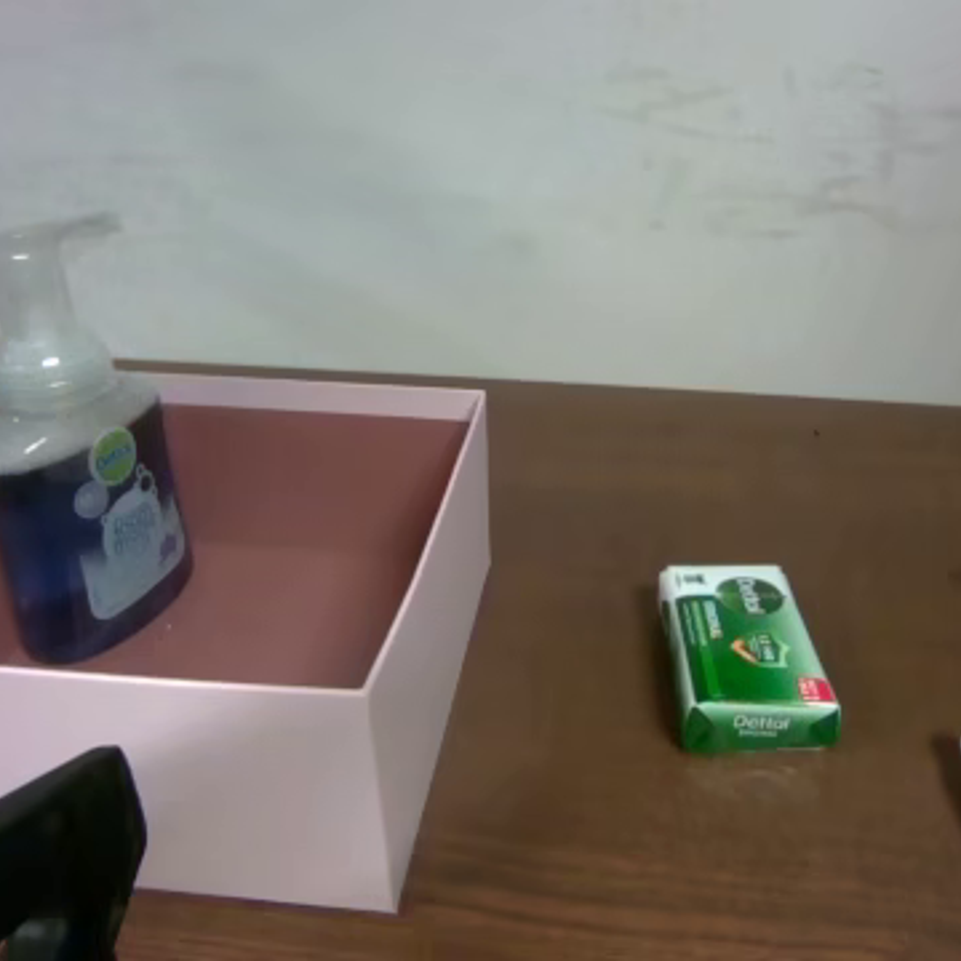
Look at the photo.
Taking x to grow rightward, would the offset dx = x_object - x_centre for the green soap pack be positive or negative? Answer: Positive.
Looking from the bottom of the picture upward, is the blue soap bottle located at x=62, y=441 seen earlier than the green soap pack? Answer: No.
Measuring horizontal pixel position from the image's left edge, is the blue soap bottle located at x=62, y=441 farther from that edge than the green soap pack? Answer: No.
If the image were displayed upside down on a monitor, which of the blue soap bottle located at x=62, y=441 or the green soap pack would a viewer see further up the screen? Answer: The green soap pack.
